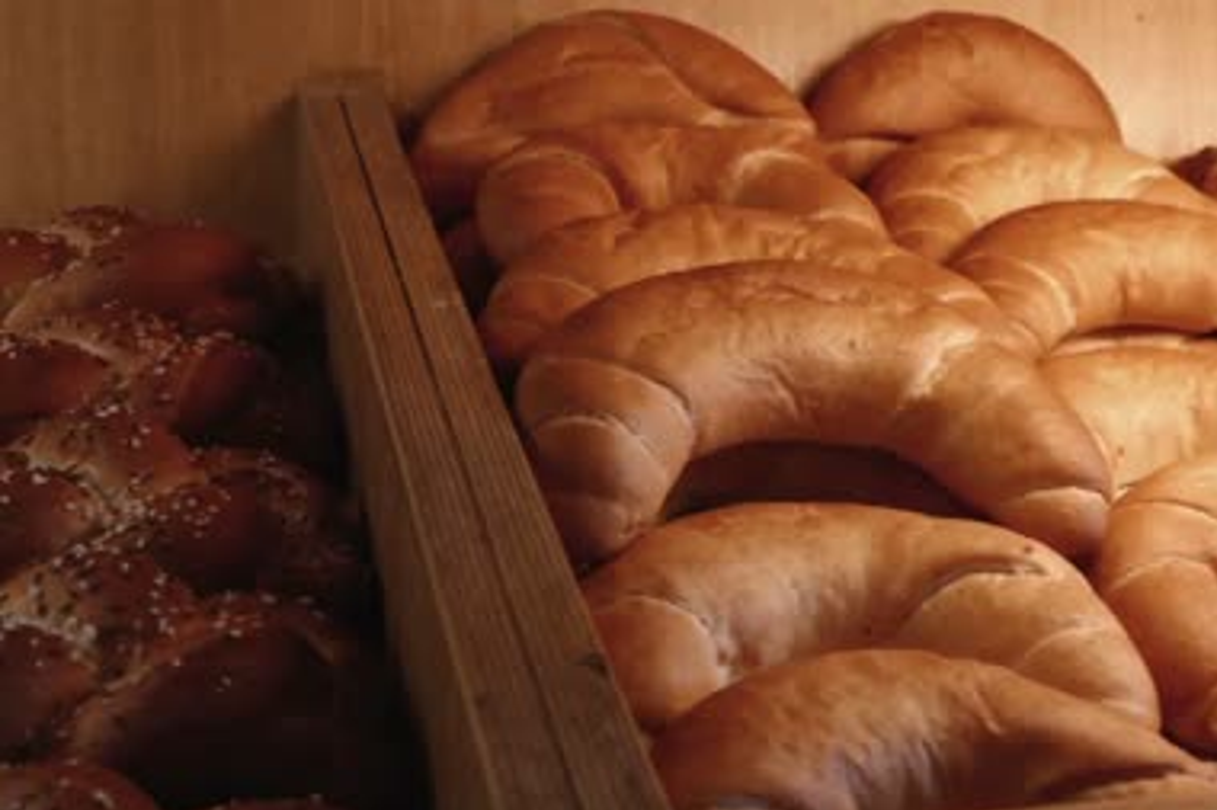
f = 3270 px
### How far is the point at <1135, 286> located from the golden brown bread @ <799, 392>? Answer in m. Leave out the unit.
0.17

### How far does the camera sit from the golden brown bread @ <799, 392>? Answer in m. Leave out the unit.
0.86

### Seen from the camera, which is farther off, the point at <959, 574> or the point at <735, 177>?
point at <735, 177>

